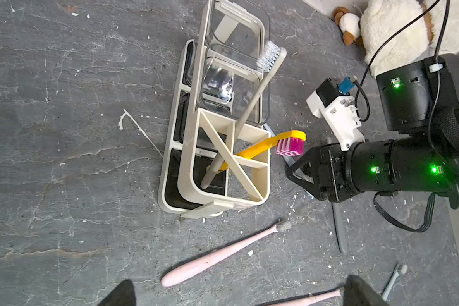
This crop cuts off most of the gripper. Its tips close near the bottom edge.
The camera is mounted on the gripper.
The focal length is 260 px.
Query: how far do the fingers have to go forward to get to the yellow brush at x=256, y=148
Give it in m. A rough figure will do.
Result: 0.15
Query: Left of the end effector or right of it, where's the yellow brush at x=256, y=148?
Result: right
